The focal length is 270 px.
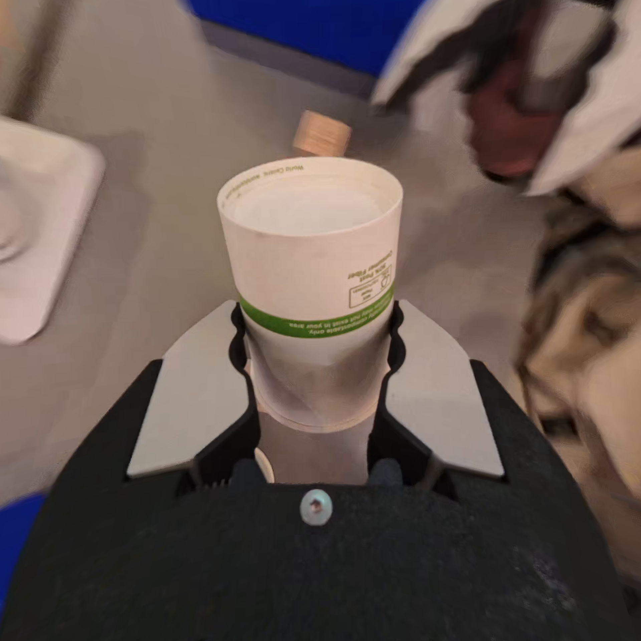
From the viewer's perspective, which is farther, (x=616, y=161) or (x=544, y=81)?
(x=616, y=161)

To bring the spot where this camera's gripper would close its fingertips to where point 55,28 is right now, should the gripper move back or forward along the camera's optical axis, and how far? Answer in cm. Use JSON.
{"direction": "forward", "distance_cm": 15.7}

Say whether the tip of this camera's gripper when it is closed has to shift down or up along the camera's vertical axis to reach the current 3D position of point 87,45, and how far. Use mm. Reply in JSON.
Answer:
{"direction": "up", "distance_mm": 297}

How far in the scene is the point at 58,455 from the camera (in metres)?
0.275

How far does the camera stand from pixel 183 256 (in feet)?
0.950

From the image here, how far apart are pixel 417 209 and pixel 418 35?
0.613 ft

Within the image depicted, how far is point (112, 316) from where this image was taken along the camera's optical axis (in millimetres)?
285

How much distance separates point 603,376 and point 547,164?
0.339 metres

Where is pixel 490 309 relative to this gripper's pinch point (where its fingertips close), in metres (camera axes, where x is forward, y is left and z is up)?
(0.144, -0.183, 0.002)

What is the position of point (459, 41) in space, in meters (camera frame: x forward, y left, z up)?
(0.120, -0.062, 0.125)

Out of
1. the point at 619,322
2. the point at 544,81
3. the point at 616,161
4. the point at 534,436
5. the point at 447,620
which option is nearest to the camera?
the point at 447,620

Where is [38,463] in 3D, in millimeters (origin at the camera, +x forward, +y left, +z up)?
(275, 288, -146)

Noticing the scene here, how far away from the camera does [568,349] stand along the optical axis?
358 mm

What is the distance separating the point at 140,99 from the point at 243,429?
0.398m

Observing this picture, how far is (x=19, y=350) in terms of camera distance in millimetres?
282

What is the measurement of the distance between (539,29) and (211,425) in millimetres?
230

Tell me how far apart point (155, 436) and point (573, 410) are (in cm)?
44.6

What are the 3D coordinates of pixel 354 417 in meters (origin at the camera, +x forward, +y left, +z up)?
(0.137, -0.017, -0.049)

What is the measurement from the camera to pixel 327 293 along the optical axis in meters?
0.086

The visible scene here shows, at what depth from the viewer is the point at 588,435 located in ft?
1.072

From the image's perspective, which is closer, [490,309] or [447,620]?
[447,620]

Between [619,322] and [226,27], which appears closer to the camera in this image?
[226,27]

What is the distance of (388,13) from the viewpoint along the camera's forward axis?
23.4 cm

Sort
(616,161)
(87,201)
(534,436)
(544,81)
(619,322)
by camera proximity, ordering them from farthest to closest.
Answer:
(619,322) > (87,201) > (616,161) > (544,81) > (534,436)

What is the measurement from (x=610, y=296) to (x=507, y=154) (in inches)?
13.35

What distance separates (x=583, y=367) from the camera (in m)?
0.345

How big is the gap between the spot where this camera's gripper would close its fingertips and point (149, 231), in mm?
251
